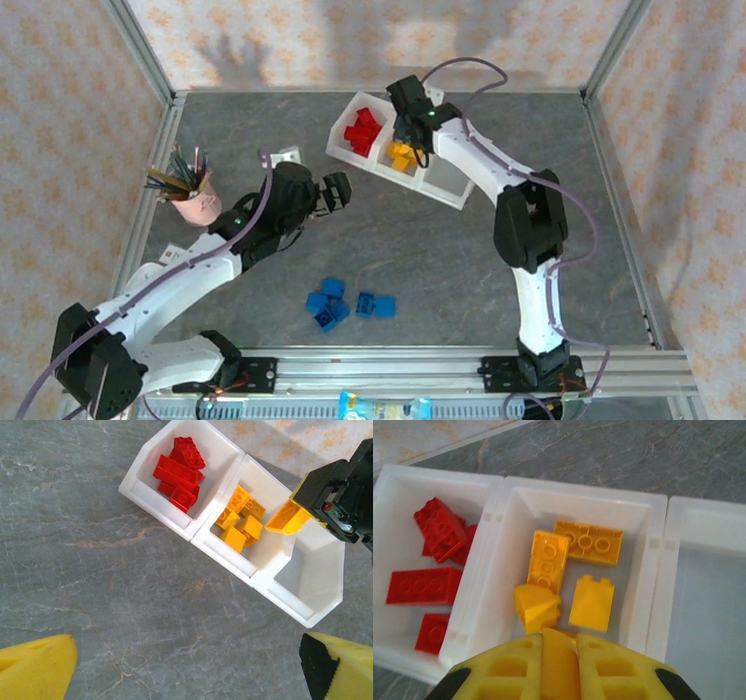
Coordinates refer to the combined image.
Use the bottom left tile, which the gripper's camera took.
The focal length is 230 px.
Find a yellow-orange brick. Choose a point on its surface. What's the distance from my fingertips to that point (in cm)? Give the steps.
Where the fingertips would meet: at (186, 645), depth ≈ 9.4 cm
Yellow-orange brick: at (284, 518), depth ≈ 25.5 cm
Forward = object depth − fingertip depth = 25.5 − 9.4 = 16.1 cm
Right of the fingertips ≈ 11.2 cm
Down from the fingertips ≈ -8.2 cm
Total distance = √(forward² + right² + down²) = √(16.1² + 11.2² + (-8.2)²) = 21.3 cm
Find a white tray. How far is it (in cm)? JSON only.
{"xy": [193, 532], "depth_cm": 32.0}
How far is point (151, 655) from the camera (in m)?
0.27
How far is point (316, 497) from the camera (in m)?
0.22
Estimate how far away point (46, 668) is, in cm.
7.7
